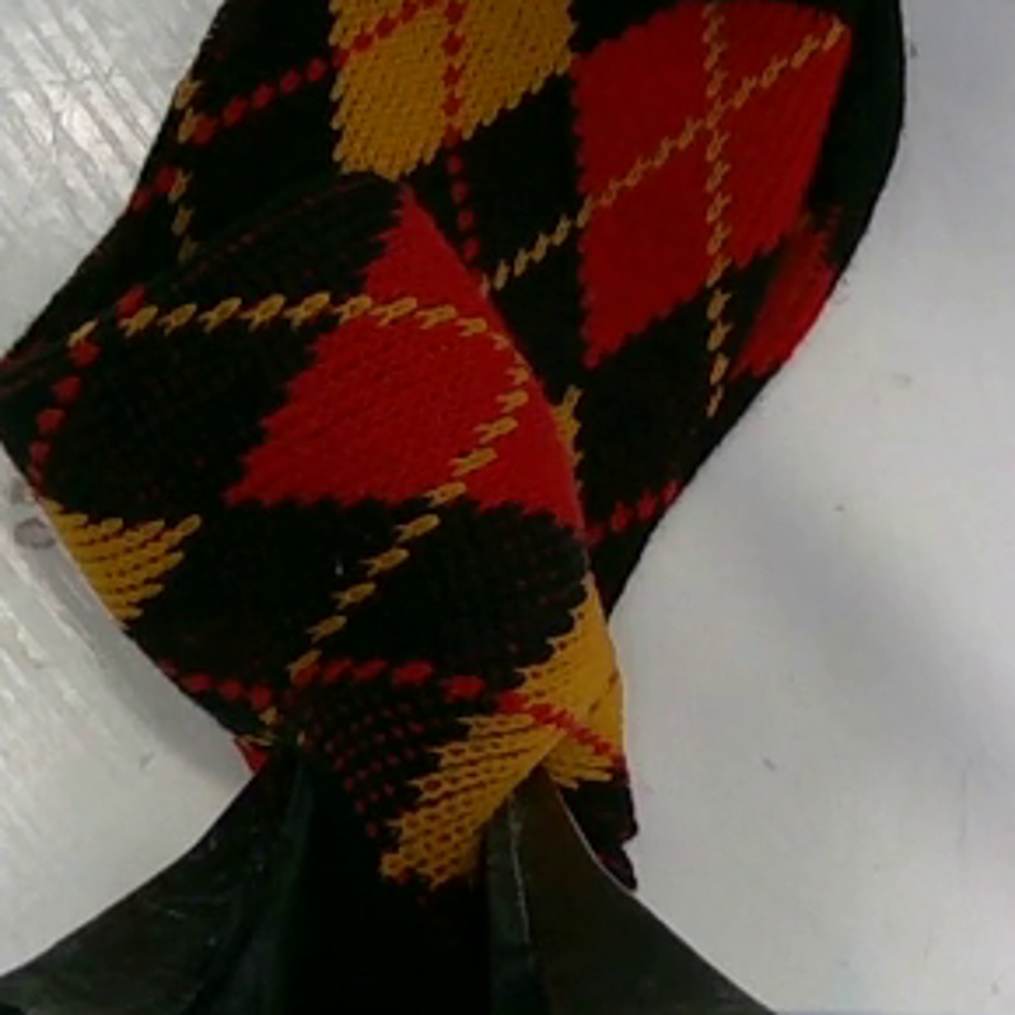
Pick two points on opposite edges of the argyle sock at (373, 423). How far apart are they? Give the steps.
Real size ≈ 7.4 cm
Opposite edges: (50, 306), (652, 525)
Apparent size = √((652 - 50)² + (525 - 306)²) = 641 px
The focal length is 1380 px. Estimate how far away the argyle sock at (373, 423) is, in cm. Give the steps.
Distance = focal length × real size / apparent size = 1380 × 7.4 / 641 = 15.9 cm
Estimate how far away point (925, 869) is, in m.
0.18
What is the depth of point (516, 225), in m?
0.16
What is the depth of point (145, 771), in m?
0.16
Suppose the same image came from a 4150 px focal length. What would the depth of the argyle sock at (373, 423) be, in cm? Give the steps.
Distance = focal length × real size / apparent size = 4150 × 7.4 / 641 = 47.9 cm
